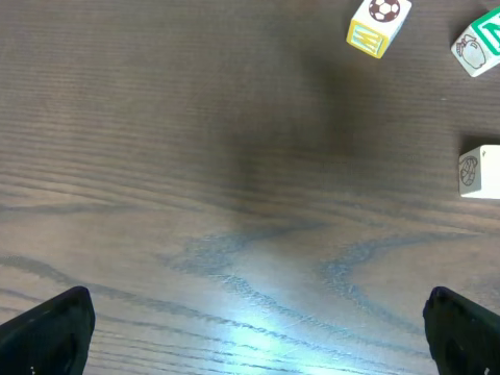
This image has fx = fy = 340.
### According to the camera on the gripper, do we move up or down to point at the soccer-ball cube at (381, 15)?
up

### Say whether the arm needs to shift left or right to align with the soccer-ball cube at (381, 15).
right

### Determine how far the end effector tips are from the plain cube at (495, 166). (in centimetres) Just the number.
19.3

